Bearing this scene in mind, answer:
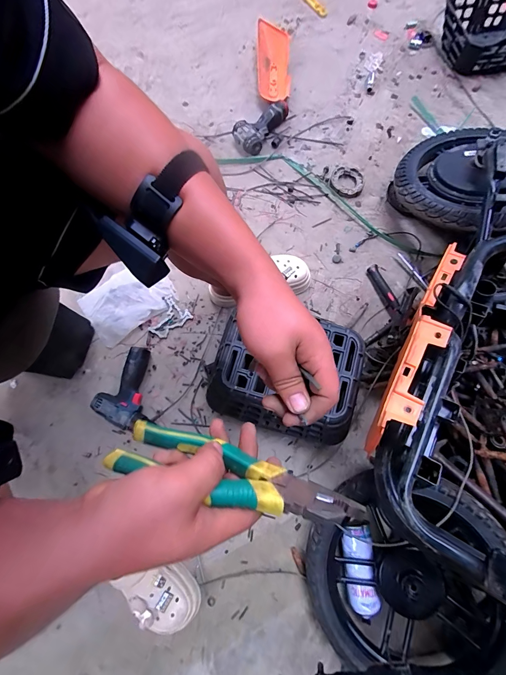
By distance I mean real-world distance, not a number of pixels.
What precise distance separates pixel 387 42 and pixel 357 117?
383 millimetres

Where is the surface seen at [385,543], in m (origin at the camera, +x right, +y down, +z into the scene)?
(0.271, 0.422, 0.615)

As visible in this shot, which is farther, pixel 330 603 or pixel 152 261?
pixel 330 603

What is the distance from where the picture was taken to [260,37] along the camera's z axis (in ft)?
3.69

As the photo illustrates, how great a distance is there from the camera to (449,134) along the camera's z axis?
0.90 meters

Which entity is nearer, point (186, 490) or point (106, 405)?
point (186, 490)

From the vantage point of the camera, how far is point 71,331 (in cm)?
82.4

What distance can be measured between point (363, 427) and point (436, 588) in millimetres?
325

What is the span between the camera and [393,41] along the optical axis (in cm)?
115.4

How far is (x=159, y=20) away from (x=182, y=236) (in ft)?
5.35

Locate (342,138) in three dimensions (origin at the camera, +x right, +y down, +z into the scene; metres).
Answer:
(0.311, -0.687, 1.049)

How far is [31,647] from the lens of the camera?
69.6cm

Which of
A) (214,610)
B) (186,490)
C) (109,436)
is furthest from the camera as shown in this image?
(109,436)

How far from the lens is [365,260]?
90.6cm

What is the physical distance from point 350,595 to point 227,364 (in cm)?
54.4

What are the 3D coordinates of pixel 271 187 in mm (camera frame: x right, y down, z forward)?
(61, -485, 990)

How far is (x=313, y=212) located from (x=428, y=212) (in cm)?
32.8

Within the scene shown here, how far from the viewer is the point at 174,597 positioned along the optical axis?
2.082 feet

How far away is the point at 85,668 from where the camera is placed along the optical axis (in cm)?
68.0

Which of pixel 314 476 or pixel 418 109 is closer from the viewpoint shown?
pixel 314 476

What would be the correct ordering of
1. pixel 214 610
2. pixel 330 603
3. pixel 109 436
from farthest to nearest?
pixel 109 436, pixel 214 610, pixel 330 603

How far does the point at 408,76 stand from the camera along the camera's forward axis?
1101 mm

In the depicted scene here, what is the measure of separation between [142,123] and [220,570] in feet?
2.73
